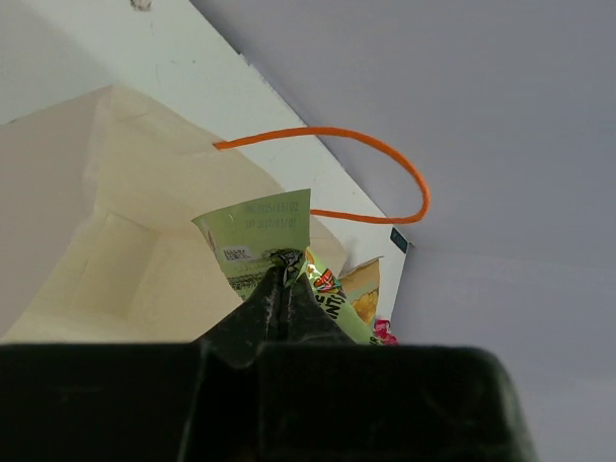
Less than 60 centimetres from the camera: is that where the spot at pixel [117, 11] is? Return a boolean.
true
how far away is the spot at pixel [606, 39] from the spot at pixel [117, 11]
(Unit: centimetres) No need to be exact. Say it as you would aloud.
fifty centimetres
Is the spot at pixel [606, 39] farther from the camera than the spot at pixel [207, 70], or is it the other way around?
the spot at pixel [207, 70]
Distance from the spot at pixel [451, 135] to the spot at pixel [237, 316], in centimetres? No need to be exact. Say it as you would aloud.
fifty-eight centimetres
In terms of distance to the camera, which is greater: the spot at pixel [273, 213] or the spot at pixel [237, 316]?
the spot at pixel [273, 213]
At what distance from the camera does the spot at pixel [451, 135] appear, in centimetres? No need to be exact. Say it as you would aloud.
sixty centimetres
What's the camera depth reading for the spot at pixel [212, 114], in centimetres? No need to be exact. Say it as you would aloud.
fifty-three centimetres
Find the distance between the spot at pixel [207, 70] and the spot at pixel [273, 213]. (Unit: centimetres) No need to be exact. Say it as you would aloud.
forty-four centimetres
